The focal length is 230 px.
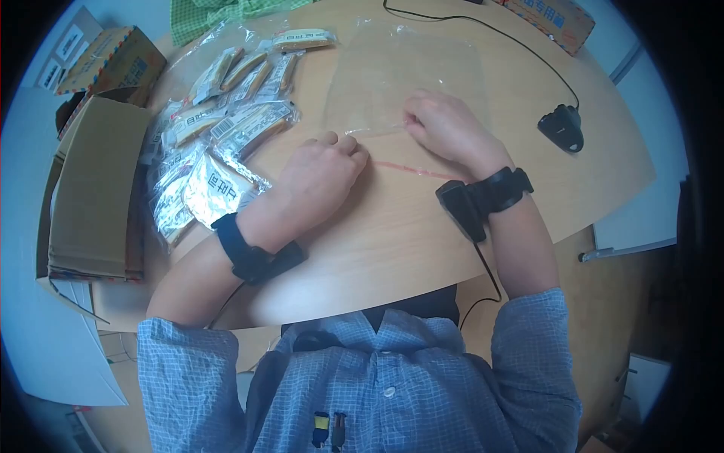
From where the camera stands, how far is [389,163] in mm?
273

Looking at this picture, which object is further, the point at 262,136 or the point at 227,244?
the point at 262,136

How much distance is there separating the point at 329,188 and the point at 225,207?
15.3 cm

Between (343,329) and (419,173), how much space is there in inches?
9.64

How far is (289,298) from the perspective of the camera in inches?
10.43

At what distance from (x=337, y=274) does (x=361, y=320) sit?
0.123 m

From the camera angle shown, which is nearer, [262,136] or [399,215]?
[399,215]

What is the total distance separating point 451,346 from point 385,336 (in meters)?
0.124

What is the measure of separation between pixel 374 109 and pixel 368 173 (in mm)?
100

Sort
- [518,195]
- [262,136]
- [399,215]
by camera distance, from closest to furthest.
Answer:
1. [518,195]
2. [399,215]
3. [262,136]

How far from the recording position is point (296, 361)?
8.72 inches

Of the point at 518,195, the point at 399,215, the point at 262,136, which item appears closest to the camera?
the point at 518,195

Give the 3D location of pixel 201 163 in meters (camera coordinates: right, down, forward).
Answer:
(-0.190, -0.096, 0.264)

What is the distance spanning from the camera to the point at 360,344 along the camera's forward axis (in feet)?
0.996

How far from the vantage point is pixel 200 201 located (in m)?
0.270

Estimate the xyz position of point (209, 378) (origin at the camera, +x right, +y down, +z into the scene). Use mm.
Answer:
(-113, 123, 146)

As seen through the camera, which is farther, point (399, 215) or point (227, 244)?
point (399, 215)

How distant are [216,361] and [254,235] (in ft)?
0.405

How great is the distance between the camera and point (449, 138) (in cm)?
19.8

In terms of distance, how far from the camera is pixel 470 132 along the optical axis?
0.184m

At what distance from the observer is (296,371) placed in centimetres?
20.4

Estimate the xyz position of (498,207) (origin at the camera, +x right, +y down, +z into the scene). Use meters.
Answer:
(0.156, -0.027, 0.191)

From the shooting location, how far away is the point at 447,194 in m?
0.214
